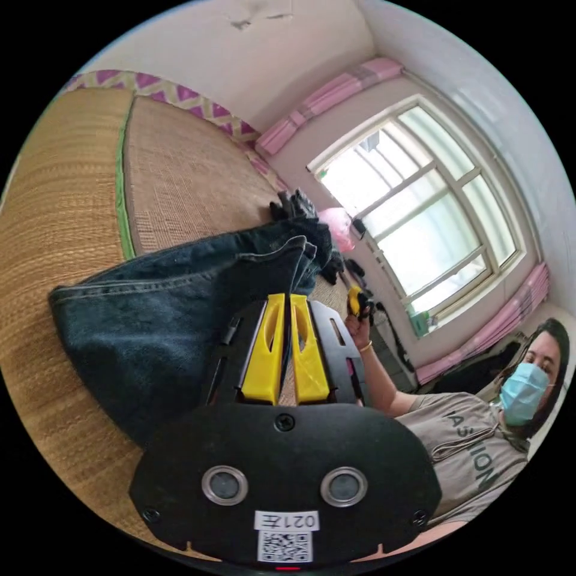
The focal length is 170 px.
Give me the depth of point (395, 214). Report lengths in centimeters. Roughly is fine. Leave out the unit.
139
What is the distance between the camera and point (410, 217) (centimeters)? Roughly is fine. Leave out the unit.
133
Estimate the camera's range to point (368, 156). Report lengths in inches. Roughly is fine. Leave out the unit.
52
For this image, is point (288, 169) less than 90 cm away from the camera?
No.
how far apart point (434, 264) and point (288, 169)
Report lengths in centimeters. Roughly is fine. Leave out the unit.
184
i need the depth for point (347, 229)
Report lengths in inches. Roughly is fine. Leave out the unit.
44
